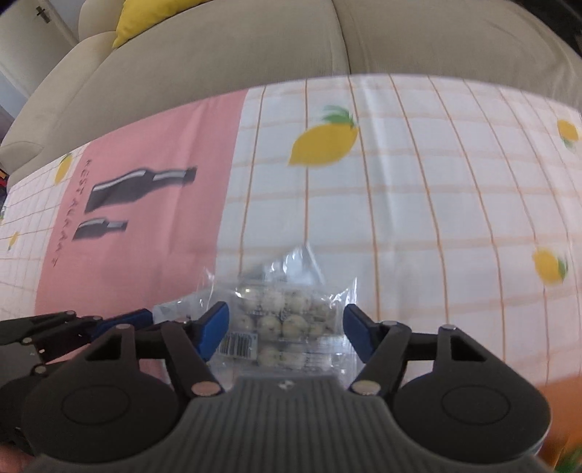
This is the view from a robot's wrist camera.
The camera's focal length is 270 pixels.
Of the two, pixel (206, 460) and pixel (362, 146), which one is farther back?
Pixel (362, 146).
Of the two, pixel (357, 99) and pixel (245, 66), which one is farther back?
Pixel (245, 66).
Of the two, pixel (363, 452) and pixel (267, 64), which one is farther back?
Pixel (267, 64).
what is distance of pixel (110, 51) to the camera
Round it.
60 centimetres.
